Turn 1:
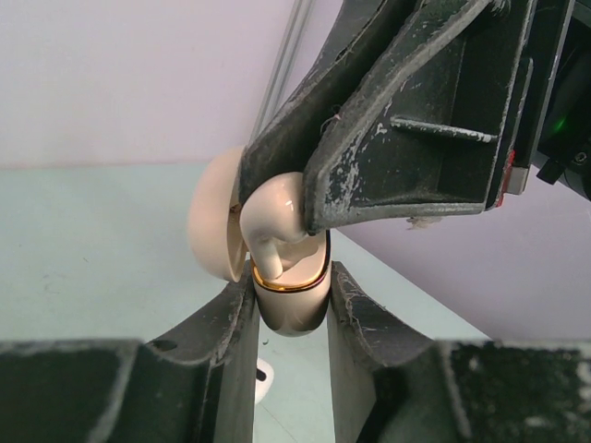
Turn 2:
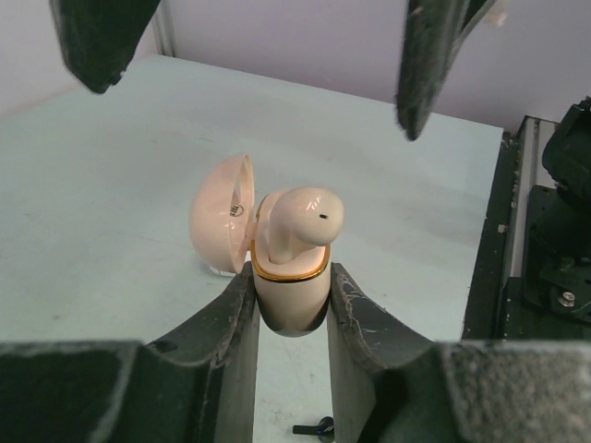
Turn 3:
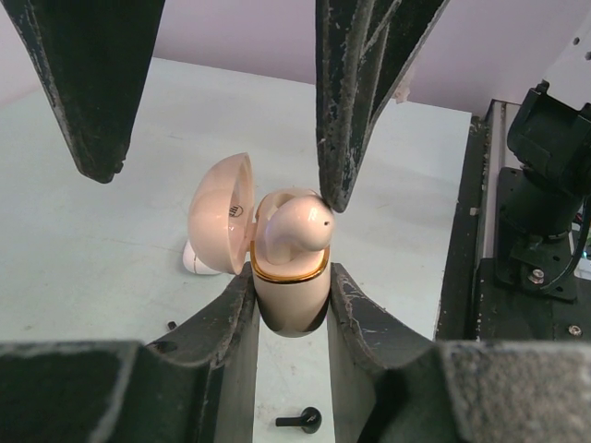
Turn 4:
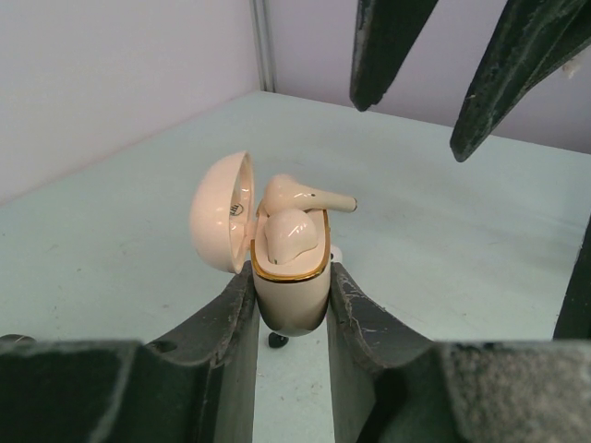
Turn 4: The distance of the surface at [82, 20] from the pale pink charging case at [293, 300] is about 681 millimetres.
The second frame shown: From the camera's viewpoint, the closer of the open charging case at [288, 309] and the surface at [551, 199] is the open charging case at [288, 309].
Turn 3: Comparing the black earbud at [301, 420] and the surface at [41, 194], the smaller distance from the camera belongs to the black earbud at [301, 420].
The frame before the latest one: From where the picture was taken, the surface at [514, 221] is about 406 millimetres away.
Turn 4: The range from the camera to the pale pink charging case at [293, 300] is 106 millimetres.
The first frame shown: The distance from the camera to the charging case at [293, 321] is 110 millimetres.
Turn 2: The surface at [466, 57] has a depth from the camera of 622 millimetres.
